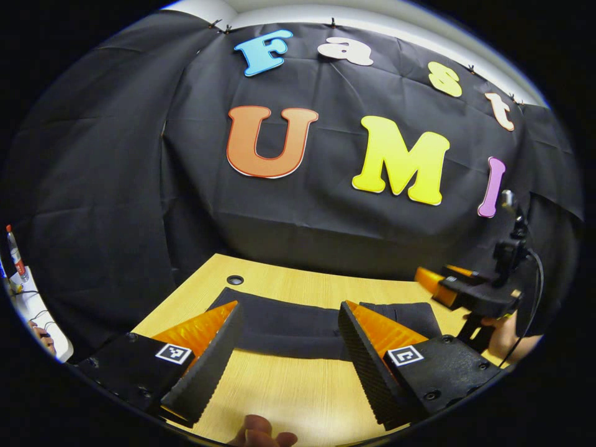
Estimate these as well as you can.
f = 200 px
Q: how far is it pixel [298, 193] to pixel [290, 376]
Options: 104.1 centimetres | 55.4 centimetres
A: 55.4 centimetres
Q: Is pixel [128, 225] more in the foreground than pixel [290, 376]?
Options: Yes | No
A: No
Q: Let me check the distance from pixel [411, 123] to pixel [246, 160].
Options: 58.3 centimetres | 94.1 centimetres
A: 58.3 centimetres
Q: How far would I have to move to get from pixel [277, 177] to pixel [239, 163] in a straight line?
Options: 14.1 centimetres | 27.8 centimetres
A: 14.1 centimetres
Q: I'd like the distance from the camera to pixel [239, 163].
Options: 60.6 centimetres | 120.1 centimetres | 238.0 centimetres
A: 60.6 centimetres
